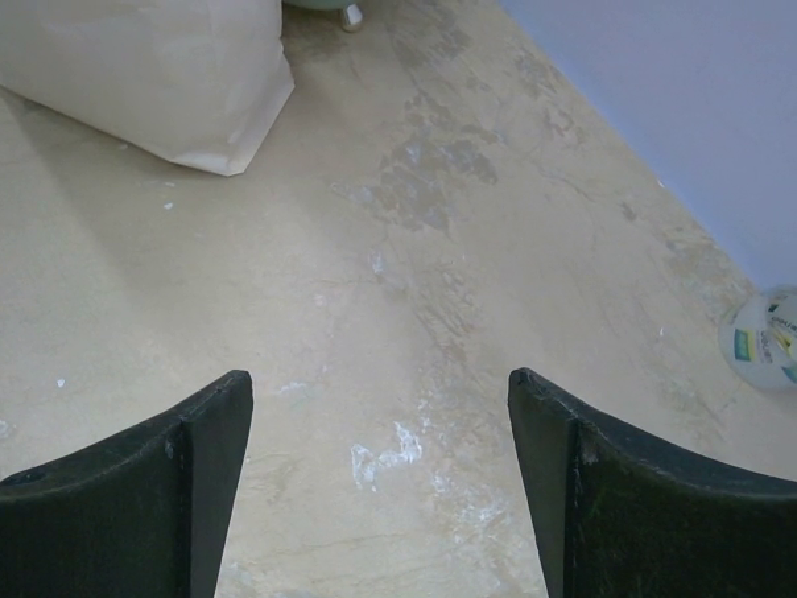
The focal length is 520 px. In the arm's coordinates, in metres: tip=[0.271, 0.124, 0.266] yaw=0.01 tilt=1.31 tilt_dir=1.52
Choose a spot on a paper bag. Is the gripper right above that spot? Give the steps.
Paper bag: at (124, 66)
Where the gripper would land: (310, 482)
Error right in the picture: about -0.146 m
Error up in the picture: about 0.245 m
Picture right, in the arm's axes = (cos(yaw), sin(yaw)) = (cos(0.01), sin(0.01)) = (1.000, 0.010)
Picture up, in the arm's axes = (-sin(yaw), cos(yaw)) = (-0.010, 1.000)
Move = error right * picture right + error up * picture up = -0.146 * (1.000, 0.010) + 0.245 * (-0.010, 1.000) = (-0.148, 0.244) m
Goal = tip + move = (0.271, 0.124) + (-0.148, 0.244) = (0.123, 0.368) m
Distance to move = sqrt((-0.148)^2 + 0.244^2) = 0.285 m
Lined up (within 0.02 m)? 0.285 >= 0.02, so no
